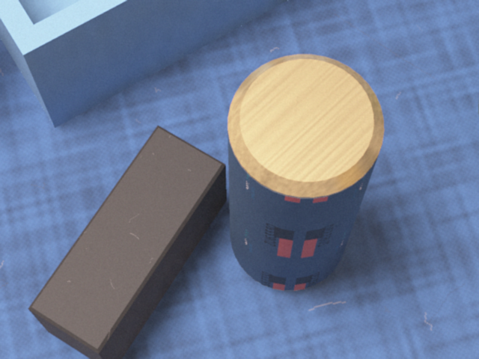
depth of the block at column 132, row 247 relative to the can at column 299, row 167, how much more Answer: 79 mm
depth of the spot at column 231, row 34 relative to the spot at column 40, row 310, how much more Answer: 98 mm
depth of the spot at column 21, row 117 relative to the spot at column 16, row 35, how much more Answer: 69 mm
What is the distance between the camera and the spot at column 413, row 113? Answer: 477 mm
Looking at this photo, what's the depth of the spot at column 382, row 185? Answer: 464 mm
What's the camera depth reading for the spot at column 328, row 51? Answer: 489 mm
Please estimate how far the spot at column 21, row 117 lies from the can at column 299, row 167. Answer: 199 mm
